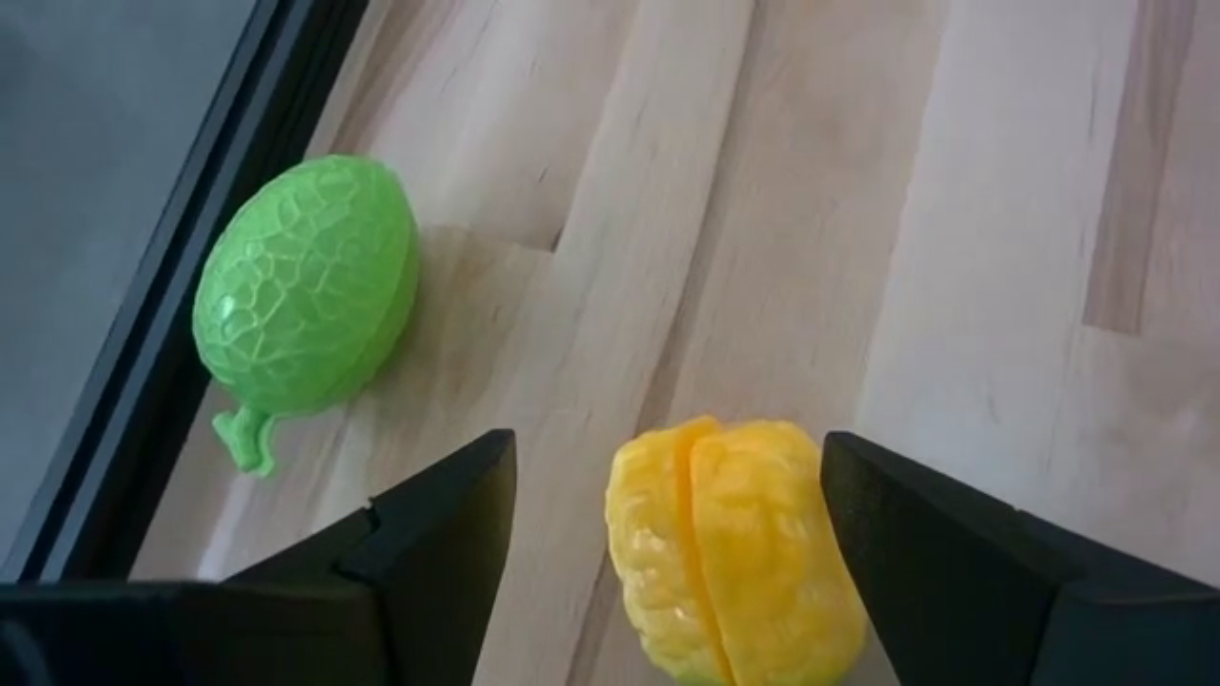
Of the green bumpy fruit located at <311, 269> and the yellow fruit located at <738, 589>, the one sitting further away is the green bumpy fruit.
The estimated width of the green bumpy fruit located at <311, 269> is 62 millimeters.
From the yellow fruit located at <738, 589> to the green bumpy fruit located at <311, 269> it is 114 millimeters.
